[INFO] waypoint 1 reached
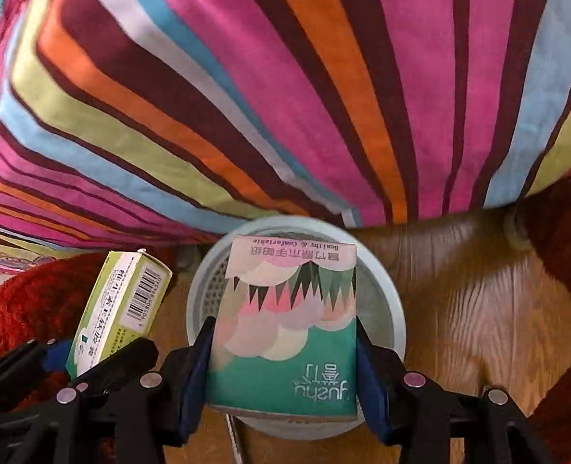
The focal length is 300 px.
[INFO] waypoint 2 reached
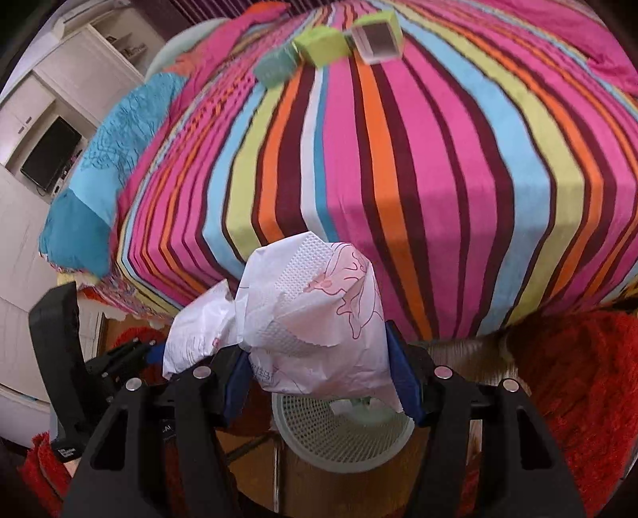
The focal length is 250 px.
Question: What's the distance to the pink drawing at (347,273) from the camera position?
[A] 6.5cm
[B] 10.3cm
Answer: [B] 10.3cm

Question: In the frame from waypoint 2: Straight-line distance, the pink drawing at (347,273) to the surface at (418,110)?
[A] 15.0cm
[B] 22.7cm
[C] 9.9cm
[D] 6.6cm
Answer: [A] 15.0cm

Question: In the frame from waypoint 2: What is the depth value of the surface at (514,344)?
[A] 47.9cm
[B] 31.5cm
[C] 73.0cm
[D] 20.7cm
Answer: [B] 31.5cm

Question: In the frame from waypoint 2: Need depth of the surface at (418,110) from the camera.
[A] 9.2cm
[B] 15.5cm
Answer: [B] 15.5cm

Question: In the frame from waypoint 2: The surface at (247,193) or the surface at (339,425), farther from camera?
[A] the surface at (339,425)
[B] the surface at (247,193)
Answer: [A] the surface at (339,425)

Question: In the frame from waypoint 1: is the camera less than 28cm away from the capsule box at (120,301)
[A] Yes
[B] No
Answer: [A] Yes

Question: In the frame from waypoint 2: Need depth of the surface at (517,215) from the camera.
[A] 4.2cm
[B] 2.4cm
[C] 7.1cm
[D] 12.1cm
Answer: [D] 12.1cm

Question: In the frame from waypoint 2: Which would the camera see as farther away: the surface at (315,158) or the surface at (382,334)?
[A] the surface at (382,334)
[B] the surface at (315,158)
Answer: [B] the surface at (315,158)

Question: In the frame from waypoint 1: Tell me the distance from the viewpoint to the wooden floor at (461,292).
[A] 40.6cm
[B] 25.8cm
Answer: [A] 40.6cm

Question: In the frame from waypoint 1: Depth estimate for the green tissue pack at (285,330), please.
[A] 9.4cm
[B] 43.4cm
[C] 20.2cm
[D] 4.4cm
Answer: [A] 9.4cm

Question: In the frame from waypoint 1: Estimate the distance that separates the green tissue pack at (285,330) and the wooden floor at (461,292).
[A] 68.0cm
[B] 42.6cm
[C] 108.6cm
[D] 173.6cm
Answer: [B] 42.6cm

